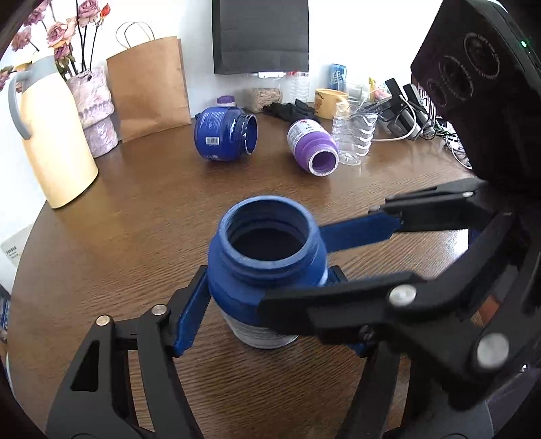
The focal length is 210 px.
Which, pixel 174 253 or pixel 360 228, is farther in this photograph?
pixel 174 253

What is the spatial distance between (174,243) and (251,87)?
566mm

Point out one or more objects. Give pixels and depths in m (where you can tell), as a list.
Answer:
- clear plastic bottle (355,135)
- cream thermos jug (54,135)
- yellow cup (330,103): 0.477 m
- purple jar (313,147): 0.253 m
- brown paper bag (149,88): 0.394 m
- blue wide-mouth jar (267,270): 0.071 m

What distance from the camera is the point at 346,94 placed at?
0.494m

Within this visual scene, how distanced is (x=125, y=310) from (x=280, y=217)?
16.4 cm

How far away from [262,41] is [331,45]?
337 millimetres

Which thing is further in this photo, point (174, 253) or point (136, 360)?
point (174, 253)

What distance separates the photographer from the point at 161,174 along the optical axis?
0.304 m

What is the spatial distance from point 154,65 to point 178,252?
1.600 feet

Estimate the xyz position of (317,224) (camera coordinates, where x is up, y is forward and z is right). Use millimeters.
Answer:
(-9, 223, 53)

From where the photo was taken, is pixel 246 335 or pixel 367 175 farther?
pixel 367 175

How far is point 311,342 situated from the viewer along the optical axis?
13.2cm

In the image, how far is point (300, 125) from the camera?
29.2cm

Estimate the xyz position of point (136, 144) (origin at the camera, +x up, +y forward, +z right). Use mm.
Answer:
(179, 424, -331)

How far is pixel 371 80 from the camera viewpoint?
66.2cm

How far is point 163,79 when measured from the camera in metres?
0.396

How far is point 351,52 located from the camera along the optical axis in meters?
0.585

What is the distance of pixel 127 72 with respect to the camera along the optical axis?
0.342 m
